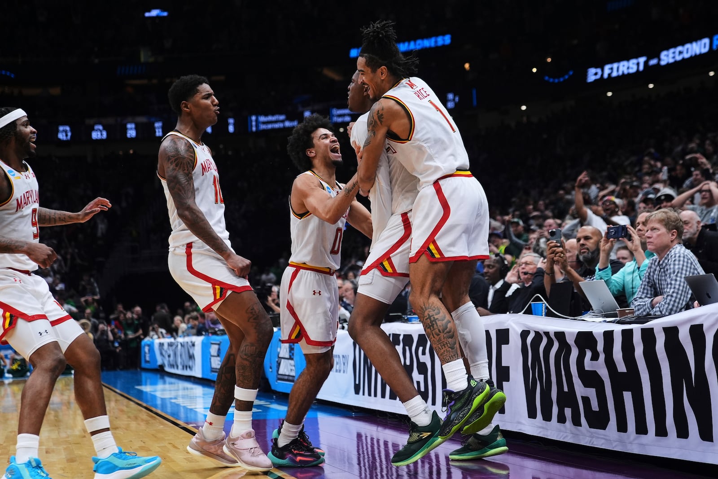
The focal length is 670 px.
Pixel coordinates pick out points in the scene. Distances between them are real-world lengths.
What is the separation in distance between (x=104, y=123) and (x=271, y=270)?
11947 mm

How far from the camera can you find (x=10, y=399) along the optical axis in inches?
394

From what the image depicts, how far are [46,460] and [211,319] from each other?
10.2m

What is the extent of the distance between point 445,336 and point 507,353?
5.23 ft

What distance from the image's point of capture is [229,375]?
4.27m

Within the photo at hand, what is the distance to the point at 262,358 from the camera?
4.02 m

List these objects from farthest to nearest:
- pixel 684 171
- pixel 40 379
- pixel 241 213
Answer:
pixel 241 213 > pixel 684 171 > pixel 40 379

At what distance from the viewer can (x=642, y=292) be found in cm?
503

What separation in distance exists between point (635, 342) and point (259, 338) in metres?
2.15

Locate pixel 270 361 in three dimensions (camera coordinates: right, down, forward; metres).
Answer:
(-1.26, 1.72, 9.50)

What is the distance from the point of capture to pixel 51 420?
7.14m

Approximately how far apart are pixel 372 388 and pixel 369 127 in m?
3.57

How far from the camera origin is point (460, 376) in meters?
3.29

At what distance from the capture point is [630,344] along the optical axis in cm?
381

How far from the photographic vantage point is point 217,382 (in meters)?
4.38

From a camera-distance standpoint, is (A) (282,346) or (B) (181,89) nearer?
(B) (181,89)

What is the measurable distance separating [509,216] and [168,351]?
8.11 metres

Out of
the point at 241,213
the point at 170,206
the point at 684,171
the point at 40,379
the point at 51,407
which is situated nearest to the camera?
the point at 40,379

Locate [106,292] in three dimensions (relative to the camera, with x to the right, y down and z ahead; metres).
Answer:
(-9.02, 1.89, 23.89)

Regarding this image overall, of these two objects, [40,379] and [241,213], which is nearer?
[40,379]

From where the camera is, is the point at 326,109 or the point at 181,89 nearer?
the point at 181,89

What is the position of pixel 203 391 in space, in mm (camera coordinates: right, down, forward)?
(-2375, 2310, 10203)

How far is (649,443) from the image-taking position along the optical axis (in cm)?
366
